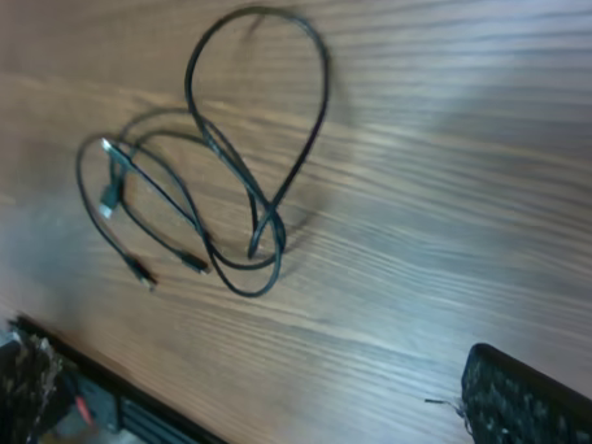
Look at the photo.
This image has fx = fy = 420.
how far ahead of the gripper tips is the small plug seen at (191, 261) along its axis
280 millimeters

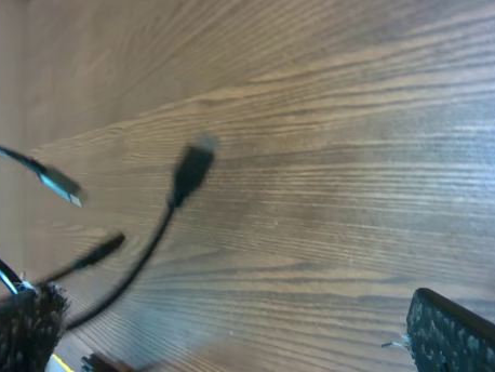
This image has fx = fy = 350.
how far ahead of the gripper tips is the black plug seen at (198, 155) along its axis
289 millimeters

